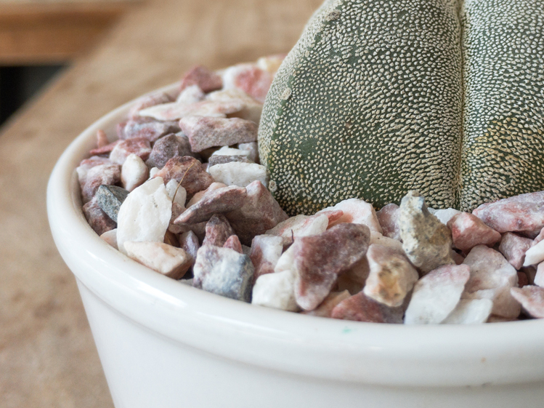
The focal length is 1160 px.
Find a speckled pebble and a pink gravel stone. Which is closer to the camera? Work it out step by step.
Speckled pebble: pixel (423, 234), depth ≈ 23.6 cm
Pink gravel stone: pixel (195, 109), depth ≈ 30.2 cm
Depths: 23.6 < 30.2
Closer to the camera: speckled pebble
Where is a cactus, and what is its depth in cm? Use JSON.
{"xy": [447, 60], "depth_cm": 26.5}
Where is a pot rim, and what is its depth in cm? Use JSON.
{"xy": [429, 341], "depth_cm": 20.5}
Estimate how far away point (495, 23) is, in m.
0.27
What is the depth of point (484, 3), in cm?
27.9
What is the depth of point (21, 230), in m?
0.39
